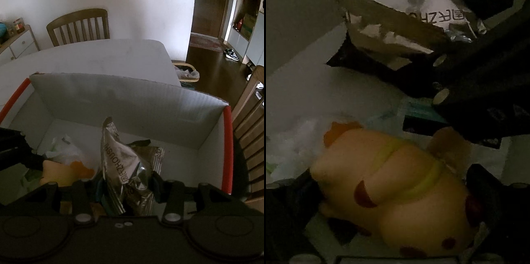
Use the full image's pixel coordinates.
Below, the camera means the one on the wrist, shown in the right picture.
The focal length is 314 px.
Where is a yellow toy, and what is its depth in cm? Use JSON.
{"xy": [400, 189], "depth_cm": 11.8}
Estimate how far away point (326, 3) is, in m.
0.214
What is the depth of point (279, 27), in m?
0.195
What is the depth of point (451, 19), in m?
0.147
